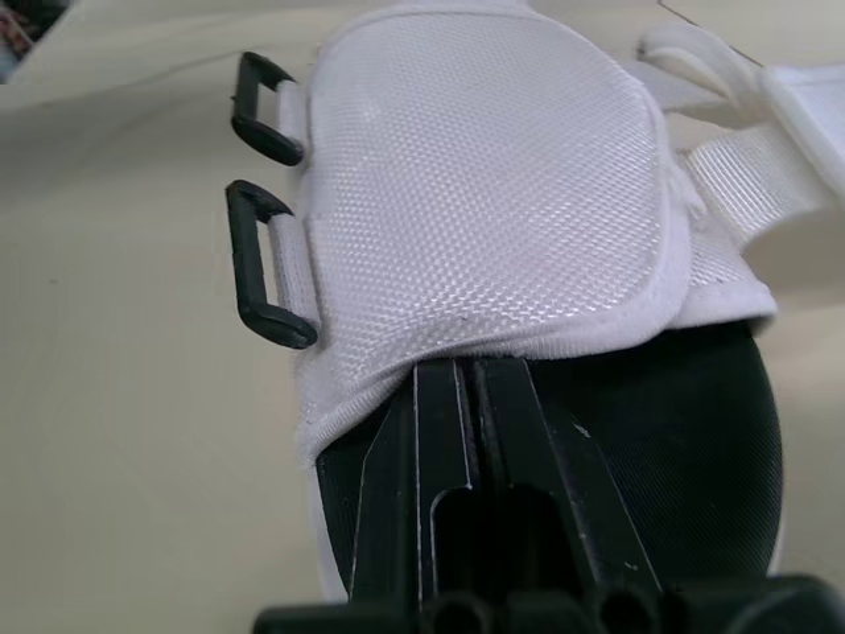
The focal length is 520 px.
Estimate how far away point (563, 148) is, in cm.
10.5
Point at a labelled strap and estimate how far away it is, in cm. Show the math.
Pixel: (753, 175)
Edges: (730, 134), (782, 220)
Apparent span = √((782 − 730)² + (220 − 134)²) = 100 px
Actual span ≈ 2.5 cm
Depth = focal length × actual span ÷ apparent span = 520 × 2.5 ÷ 100 = 13.0 cm
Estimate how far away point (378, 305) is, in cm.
9.1
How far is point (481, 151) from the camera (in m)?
0.105
